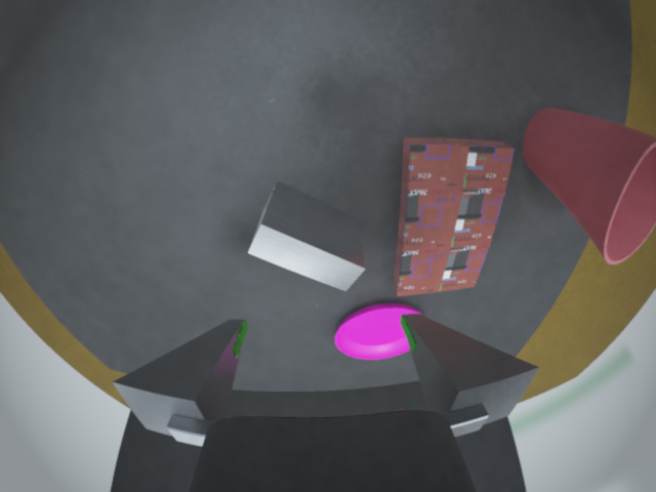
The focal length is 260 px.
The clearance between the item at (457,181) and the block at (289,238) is 1.4 in.
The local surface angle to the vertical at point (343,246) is 0 degrees.
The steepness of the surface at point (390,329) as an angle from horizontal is 0 degrees.
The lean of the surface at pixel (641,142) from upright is 7 degrees.
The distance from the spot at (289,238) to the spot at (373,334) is 8.4 in.
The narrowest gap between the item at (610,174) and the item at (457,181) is 0.8 in.
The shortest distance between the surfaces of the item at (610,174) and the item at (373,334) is 7.0 in.
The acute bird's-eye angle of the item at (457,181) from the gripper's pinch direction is 85 degrees.
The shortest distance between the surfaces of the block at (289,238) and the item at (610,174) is 5.9 in.
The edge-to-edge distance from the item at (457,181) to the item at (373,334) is 0.7 in.
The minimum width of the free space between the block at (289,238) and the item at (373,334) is 3.3 in.
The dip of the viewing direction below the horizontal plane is 52 degrees.
